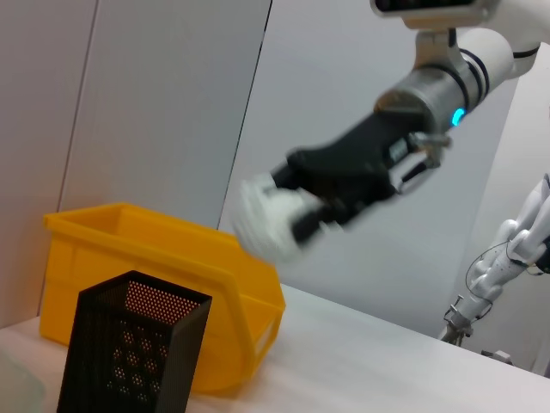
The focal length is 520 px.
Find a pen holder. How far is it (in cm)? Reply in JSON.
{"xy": [129, 353], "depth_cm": 35.3}
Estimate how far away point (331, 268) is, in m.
0.881
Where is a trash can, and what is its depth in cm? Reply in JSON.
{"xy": [172, 275], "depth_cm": 46.2}
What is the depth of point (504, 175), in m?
2.351
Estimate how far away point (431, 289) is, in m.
0.844
